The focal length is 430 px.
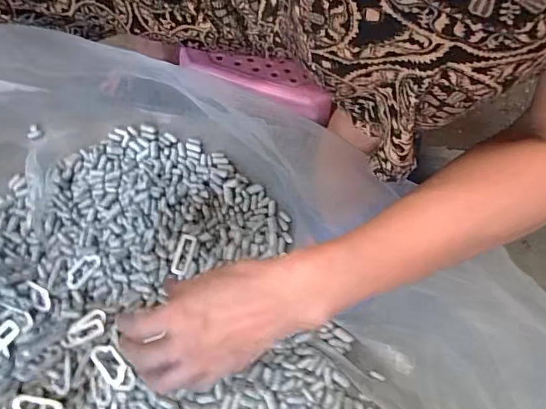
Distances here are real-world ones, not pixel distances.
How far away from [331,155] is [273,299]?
0.193 m

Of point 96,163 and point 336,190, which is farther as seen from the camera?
point 96,163

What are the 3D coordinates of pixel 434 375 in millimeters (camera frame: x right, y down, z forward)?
(150, 159, 413)

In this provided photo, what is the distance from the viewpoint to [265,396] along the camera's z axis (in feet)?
1.299

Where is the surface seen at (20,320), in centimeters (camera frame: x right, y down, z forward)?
(-23.8, 10.8, 41.0)

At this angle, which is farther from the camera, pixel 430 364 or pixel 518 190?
pixel 430 364

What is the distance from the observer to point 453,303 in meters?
0.415

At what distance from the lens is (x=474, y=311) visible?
0.410 meters

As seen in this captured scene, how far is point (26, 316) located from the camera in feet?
1.350

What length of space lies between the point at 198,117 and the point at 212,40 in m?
0.092

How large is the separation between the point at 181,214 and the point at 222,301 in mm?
189

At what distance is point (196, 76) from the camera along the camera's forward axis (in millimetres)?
535

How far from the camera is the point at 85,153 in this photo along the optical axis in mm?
500

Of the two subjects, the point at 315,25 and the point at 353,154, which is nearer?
the point at 315,25

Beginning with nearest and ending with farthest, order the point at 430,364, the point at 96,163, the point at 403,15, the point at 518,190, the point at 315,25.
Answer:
the point at 403,15 < the point at 315,25 < the point at 518,190 < the point at 430,364 < the point at 96,163

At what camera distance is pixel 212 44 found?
1.565 ft

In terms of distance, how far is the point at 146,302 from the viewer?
428mm

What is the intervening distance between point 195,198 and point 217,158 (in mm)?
61

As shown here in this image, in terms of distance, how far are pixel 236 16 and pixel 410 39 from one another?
333 millimetres

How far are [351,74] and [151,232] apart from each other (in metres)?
0.304

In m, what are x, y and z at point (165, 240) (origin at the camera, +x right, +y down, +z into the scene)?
(-0.109, 0.036, 0.438)

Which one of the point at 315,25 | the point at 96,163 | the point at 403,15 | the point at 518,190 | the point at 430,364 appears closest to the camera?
the point at 403,15

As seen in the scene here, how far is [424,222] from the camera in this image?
28.1cm
